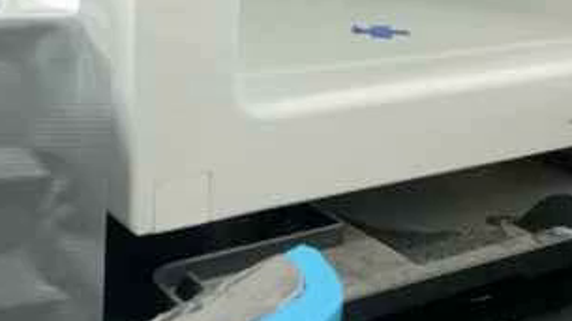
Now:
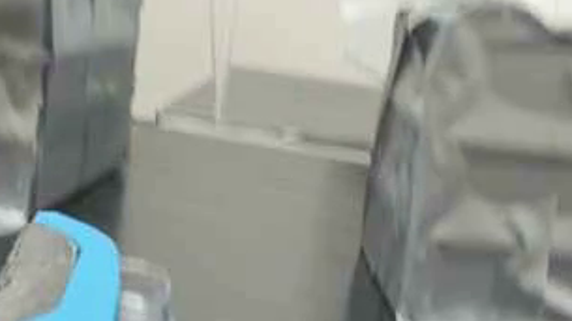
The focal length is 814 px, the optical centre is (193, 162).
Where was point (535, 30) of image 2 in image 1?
out of view
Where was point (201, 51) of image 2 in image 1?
out of view
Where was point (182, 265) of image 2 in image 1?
out of view
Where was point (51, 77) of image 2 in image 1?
out of view
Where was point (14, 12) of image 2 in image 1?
out of view
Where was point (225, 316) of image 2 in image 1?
out of view
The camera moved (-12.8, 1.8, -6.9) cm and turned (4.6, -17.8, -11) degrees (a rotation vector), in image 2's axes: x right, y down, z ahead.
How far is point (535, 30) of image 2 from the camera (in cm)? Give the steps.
In image 1: out of view, so can't triangulate
Depth ≈ 26.4 cm
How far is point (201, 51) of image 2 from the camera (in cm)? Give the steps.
In image 1: out of view, so can't triangulate
Depth ≈ 121.5 cm
